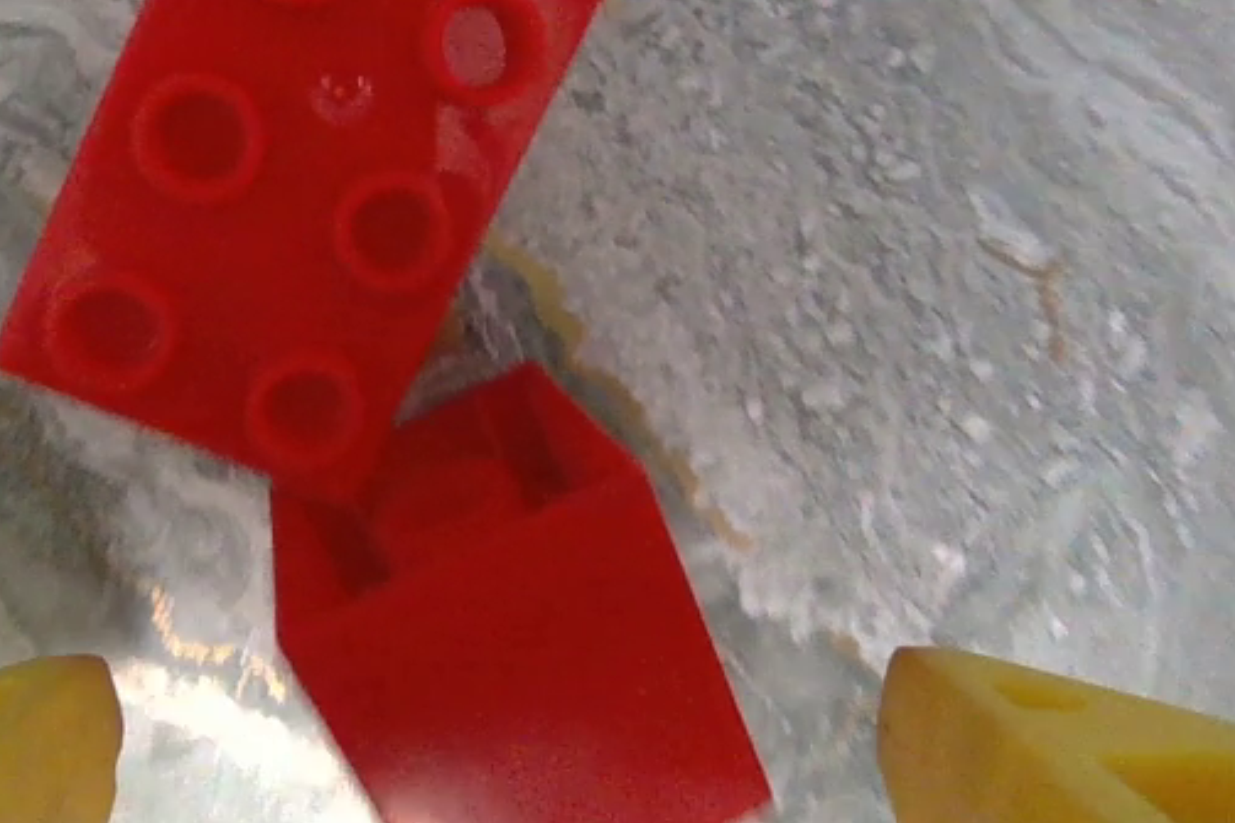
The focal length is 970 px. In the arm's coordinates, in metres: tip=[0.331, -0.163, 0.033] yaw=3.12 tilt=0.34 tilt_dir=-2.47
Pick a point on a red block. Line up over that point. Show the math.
Red block: pixel (494, 637)
Spot straight below the gripper: (494, 705)
Offset right in the picture ≈ -0.003 m
Offset up in the picture ≈ 0.015 m
Picture right, in the arm's axes = (cos(yaw), sin(yaw)) = (cos(3.12), sin(3.12)) = (-1.000, 0.022)
Picture up, in the arm's axes = (-sin(yaw), cos(yaw)) = (-0.022, -1.000)
Move = offset right × picture right + offset up × picture up = -0.003 × (-1.000, 0.022) + 0.015 × (-0.022, -1.000) = (0.003, -0.015) m
Goal = tip + move = (0.331, -0.163) + (0.003, -0.015) = (0.334, -0.178) m
Distance to move = √(0.003² + (-0.015)²) = 0.015 m
Lined up before the move (within 0.02 m)? 0.015 < 0.02, so yes
